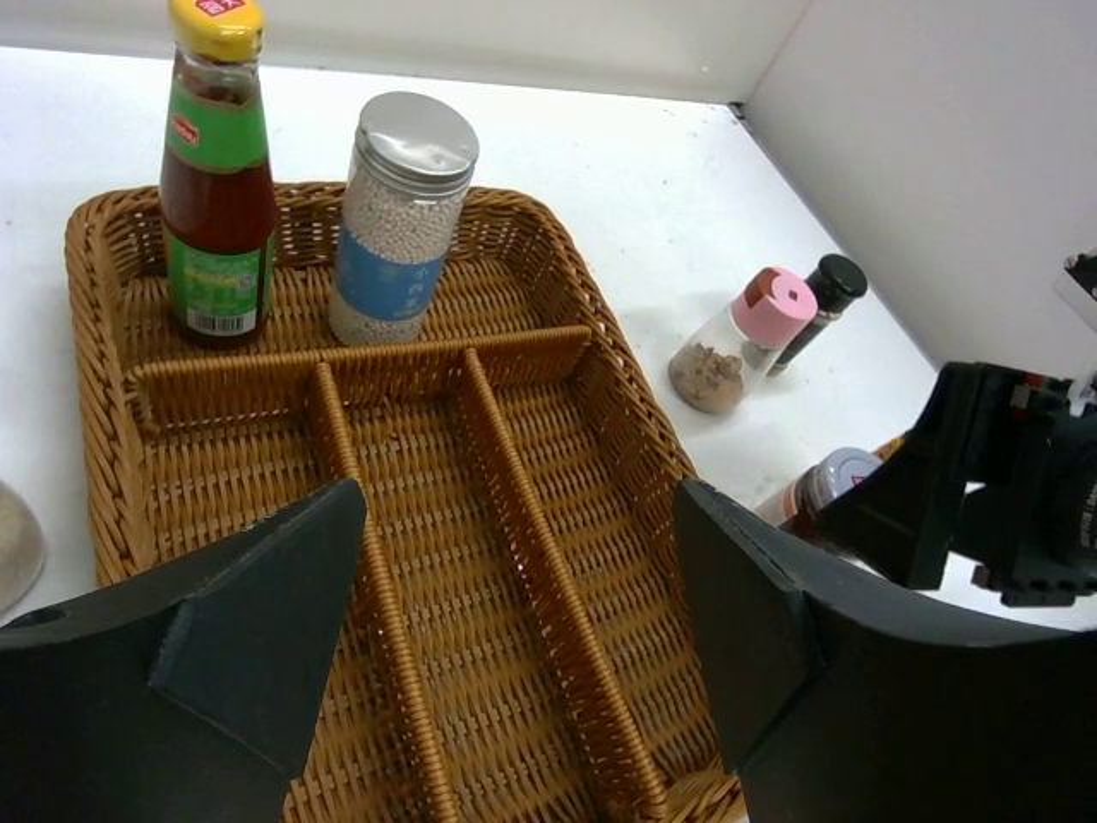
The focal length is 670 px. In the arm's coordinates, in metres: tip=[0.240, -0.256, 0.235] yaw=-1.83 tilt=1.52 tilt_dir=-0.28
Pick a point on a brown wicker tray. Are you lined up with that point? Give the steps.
Brown wicker tray: at (516, 678)
Where the gripper would land if lowered straight down: (363, 710)
Offset right in the picture ≈ 0.075 m
Offset up in the picture ≈ 0.022 m
Picture right, in the arm's axes = (cos(yaw), sin(yaw)) = (cos(-1.83), sin(-1.83)) = (-0.256, -0.967)
Picture up, in the arm's axes = (-sin(yaw), cos(yaw)) = (0.967, -0.256)
Move = offset right · picture right + offset up · picture up = 0.075 · (-0.256, -0.967) + 0.022 · (0.967, -0.256) = (0.002, -0.078) m
New position = tip + move = (0.240, -0.256) + (0.002, -0.078) = (0.242, -0.334) m
Length of the move = √(0.002² + (-0.078)²) = 0.078 m
Lined up (within 0.02 m)? 0.078 ≥ 0.02, so no
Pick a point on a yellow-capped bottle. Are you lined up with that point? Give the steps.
Yellow-capped bottle: at (218, 210)
Where the gripper would land if lowered straight down: (363, 710)
Offset right in the picture ≈ -0.112 m
Offset up in the picture ≈ 0.183 m
Picture right, in the arm's axes = (cos(yaw), sin(yaw)) = (cos(-1.83), sin(-1.83)) = (-0.256, -0.967)
Picture up, in the arm's axes = (-sin(yaw), cos(yaw)) = (0.967, -0.256)
Move = offset right · picture right + offset up · picture up = -0.112 · (-0.256, -0.967) + 0.183 · (0.967, -0.256) = (0.206, 0.061) m
New position = tip + move = (0.240, -0.256) + (0.206, 0.061) = (0.446, -0.195) m
Length of the move = √(0.206² + 0.061²) = 0.215 m
Lined up (within 0.02 m)? 0.215 ≥ 0.02, so no
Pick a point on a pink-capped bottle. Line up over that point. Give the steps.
Pink-capped bottle: at (737, 347)
Where the gripper would land if lowered straight down: (363, 710)
Offset right in the picture ≈ 0.209 m
Offset up in the picture ≈ 0.238 m
Picture right, in the arm's axes = (cos(yaw), sin(yaw)) = (cos(-1.83), sin(-1.83)) = (-0.256, -0.967)
Picture up, in the arm's axes = (-sin(yaw), cos(yaw)) = (0.967, -0.256)
Move = offset right · picture right + offset up · picture up = 0.209 · (-0.256, -0.967) + 0.238 · (0.967, -0.256) = (0.177, -0.263) m
New position = tip + move = (0.240, -0.256) + (0.177, -0.263) = (0.417, -0.519) m
Length of the move = √(0.177² + (-0.263)²) = 0.317 m
Lined up before moving (within 0.02 m)? 0.317 ≥ 0.02, so no
